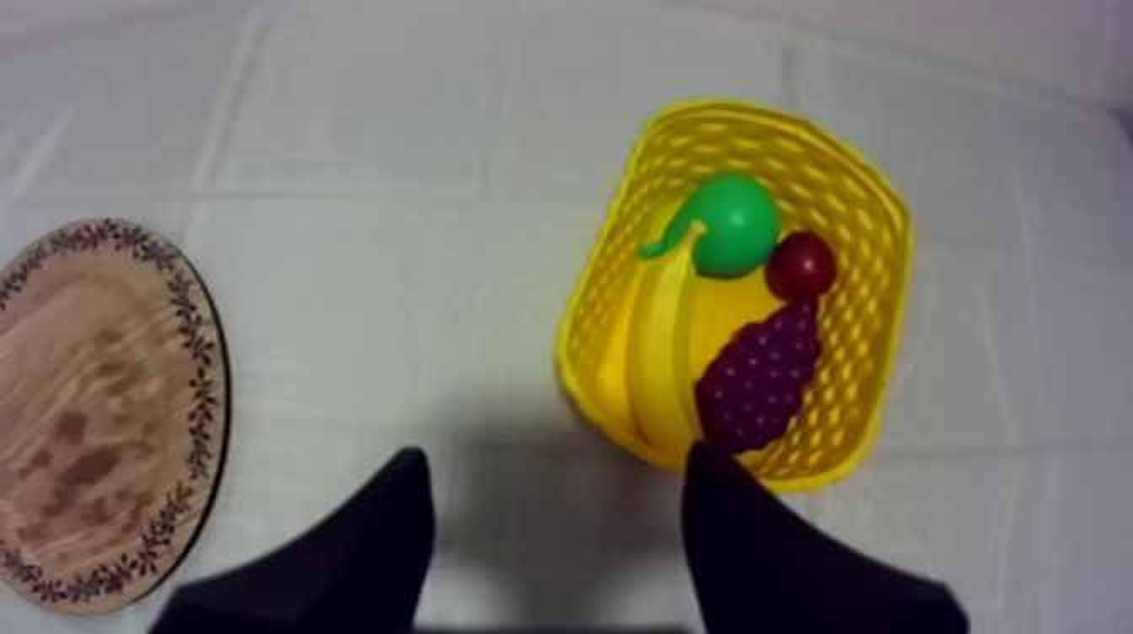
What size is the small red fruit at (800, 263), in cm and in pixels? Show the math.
Real size: about 4.3 cm
Edges: (800, 233), (800, 299)
Size in the image = 299 - 233 = 66 px
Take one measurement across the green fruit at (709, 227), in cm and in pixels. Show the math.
Real size: about 6.1 cm
Edges: (683, 204), (754, 269)
Size in the image = sqrt((754 - 683)^2 + (269 - 204)^2) = 96 px
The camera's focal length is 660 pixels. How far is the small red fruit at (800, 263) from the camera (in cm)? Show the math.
Depth = focal length * real size / size in the image = 660 * 4.3 / 66 = 43.0 cm
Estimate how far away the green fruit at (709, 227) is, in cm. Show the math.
Depth = focal length * real size / size in the image = 660 * 6.1 / 96 = 41.9 cm
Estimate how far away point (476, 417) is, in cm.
40.3
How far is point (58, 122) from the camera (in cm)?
44.1
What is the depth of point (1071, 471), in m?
0.423
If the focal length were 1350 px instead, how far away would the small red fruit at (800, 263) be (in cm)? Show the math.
Depth = focal length * real size / size in the image = 1350 * 4.3 / 66 = 88.0 cm
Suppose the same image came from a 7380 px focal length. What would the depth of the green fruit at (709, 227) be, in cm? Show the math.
Depth = focal length * real size / size in the image = 7380 * 6.1 / 96 = 468.9 cm
